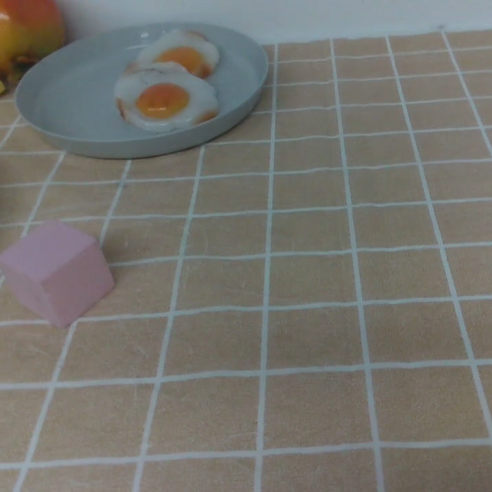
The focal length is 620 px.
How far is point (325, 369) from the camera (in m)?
0.284
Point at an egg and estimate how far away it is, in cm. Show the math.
Location: (164, 98)
Edge pixels: (116, 106), (211, 85)
Apparent size = √((211 − 116)² + (106 − 85)²) = 97 px
Actual size ≈ 7.1 cm
Depth = focal length × actual size ÷ apparent size = 620 × 7.1 ÷ 97 = 45.4 cm
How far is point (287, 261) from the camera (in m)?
0.339
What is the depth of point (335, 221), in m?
0.362
